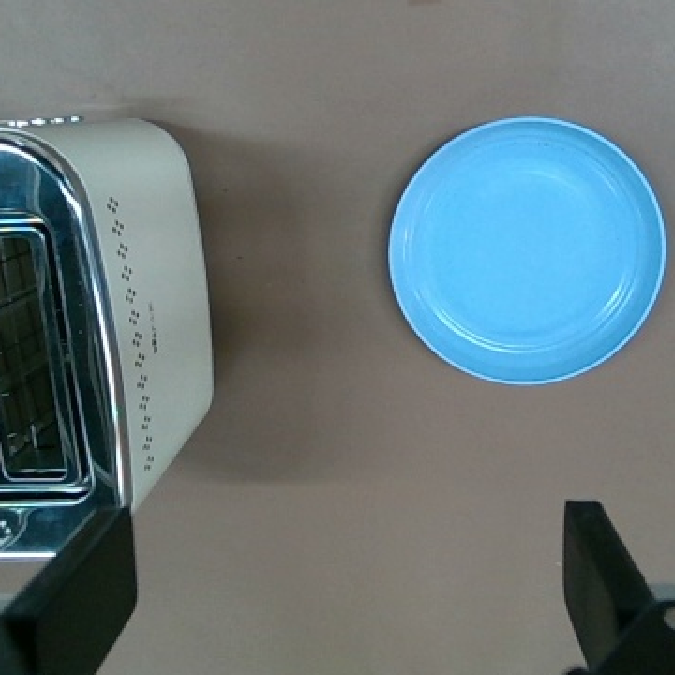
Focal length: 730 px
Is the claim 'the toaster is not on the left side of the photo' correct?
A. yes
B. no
B
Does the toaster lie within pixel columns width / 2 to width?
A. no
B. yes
A
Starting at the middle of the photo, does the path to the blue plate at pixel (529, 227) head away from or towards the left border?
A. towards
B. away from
B
